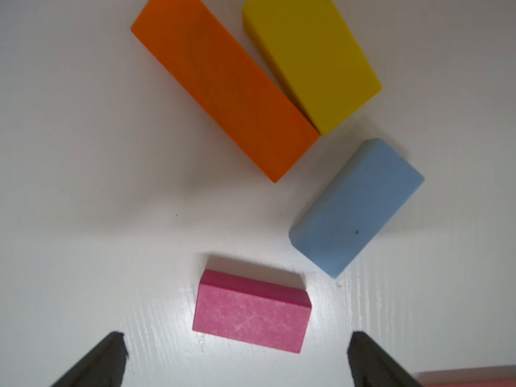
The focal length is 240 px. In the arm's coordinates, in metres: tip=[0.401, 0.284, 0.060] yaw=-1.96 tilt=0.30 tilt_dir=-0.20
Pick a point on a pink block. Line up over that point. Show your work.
Pink block: at (247, 310)
Going straight down, the gripper lands at: (237, 304)
Gap right in the picture ~ 0.006 m
Gap up in the picture ~ -0.003 m
Picture right, in the arm's axes = (cos(yaw), sin(yaw)) = (cos(-1.96), sin(-1.96)) = (-0.379, -0.925)
Picture up, in the arm's axes = (-sin(yaw), cos(yaw)) = (0.925, -0.379)
Move = gap right * picture right + gap up * picture up = 0.006 * (-0.379, -0.925) + (-0.003) * (0.925, -0.379) = (-0.005, -0.004) m
Goal = tip + move = (0.401, 0.284) + (-0.005, -0.004) = (0.396, 0.280) m
Distance to move = sqrt((-0.005)**2 + (-0.004)**2) = 0.006 m
Already lined up (within 0.02 m)? 0.006 < 0.02, so yes
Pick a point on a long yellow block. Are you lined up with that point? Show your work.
Long yellow block: at (298, 32)
Going straight down, the gripper lands at: (237, 304)
Gap right in the picture ~ 0.026 m
Gap up in the picture ~ 0.123 m
Picture right, in the arm's axes = (cos(yaw), sin(yaw)) = (cos(-1.96), sin(-1.96)) = (-0.379, -0.925)
Picture up, in the arm's axes = (-sin(yaw), cos(yaw)) = (0.925, -0.379)
Move = gap right * picture right + gap up * picture up = 0.026 * (-0.379, -0.925) + 0.123 * (0.925, -0.379) = (0.104, -0.071) m
Goal = tip + move = (0.401, 0.284) + (0.104, -0.071) = (0.505, 0.213) m
Distance to move = sqrt(0.104**2 + (-0.071)**2) = 0.126 m
Lined up (within 0.02 m)? 0.126 >= 0.02, so no
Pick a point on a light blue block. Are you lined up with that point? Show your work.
Light blue block: at (377, 180)
Going straight down, the gripper lands at: (237, 304)
Gap right in the picture ~ 0.068 m
Gap up in the picture ~ 0.061 m
Picture right, in the arm's axes = (cos(yaw), sin(yaw)) = (cos(-1.96), sin(-1.96)) = (-0.379, -0.925)
Picture up, in the arm's axes = (-sin(yaw), cos(yaw)) = (0.925, -0.379)
Move = gap right * picture right + gap up * picture up = 0.068 * (-0.379, -0.925) + 0.061 * (0.925, -0.379) = (0.031, -0.086) m
Goal = tip + move = (0.401, 0.284) + (0.031, -0.086) = (0.432, 0.198) m
Distance to move = sqrt(0.031**2 + (-0.086)**2) = 0.091 m
Lined up (within 0.02 m)? 0.091 >= 0.02, so no
